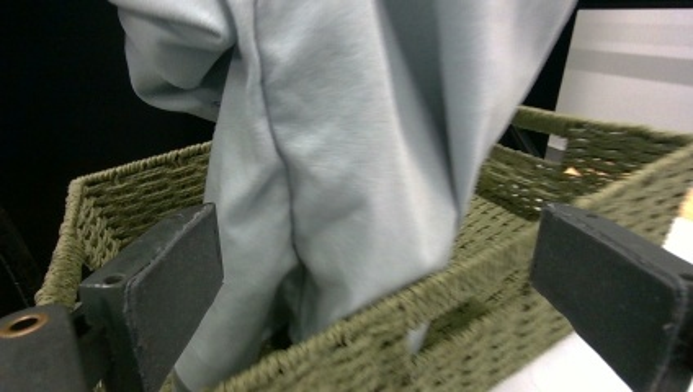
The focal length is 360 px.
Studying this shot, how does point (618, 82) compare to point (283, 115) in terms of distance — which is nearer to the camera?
point (283, 115)

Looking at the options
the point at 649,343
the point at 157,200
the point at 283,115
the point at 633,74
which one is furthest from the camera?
the point at 633,74

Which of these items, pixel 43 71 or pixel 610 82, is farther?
pixel 610 82

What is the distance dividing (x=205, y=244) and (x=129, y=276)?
2.8 centimetres

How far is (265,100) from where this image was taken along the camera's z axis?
0.427 ft

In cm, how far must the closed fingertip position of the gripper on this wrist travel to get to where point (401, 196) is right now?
3.2

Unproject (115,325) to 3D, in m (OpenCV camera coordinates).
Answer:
(-0.039, 0.022, 0.059)

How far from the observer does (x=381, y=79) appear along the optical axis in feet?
0.420

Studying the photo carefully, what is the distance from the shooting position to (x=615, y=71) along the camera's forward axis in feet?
4.118

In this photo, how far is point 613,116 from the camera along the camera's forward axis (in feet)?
4.272

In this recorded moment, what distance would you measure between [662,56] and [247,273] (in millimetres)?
1527

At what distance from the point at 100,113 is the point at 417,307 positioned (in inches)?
33.74

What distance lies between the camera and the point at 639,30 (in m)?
1.164

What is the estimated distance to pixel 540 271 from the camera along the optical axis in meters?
0.095

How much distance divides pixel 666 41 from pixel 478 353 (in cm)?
144.3

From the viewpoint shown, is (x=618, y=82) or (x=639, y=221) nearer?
(x=639, y=221)

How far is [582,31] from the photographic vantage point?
130.6 centimetres

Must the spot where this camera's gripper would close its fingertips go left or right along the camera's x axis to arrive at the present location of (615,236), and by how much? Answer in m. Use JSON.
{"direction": "right", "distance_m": 0.048}

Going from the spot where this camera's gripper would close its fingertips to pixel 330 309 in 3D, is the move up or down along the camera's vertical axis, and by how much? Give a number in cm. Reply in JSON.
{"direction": "down", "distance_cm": 3.9}

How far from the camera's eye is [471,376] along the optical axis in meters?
0.201

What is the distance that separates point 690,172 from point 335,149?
0.777ft

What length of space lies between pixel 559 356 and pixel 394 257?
0.172 m

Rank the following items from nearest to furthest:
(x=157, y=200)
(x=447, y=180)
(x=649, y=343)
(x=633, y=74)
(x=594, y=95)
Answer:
1. (x=649, y=343)
2. (x=447, y=180)
3. (x=157, y=200)
4. (x=633, y=74)
5. (x=594, y=95)

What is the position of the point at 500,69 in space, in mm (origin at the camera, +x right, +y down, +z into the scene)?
(66, -54, 148)

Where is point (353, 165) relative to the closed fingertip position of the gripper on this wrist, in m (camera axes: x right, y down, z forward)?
(-0.006, -0.020, 0.021)

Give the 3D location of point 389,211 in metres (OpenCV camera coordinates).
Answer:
(0.018, 0.006, 0.140)

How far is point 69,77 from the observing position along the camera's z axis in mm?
708
